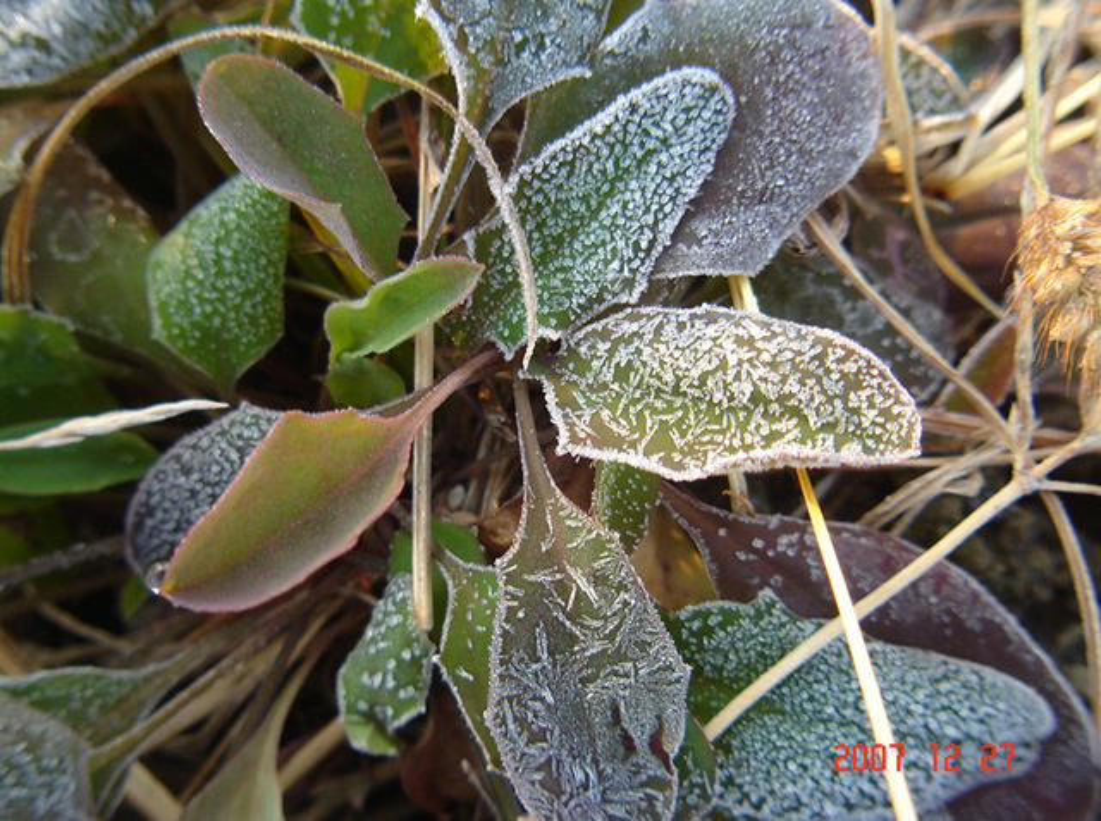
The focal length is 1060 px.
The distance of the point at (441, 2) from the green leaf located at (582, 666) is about 7cm.
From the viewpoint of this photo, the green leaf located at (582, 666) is 11cm away.
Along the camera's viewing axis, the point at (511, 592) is 11cm out.
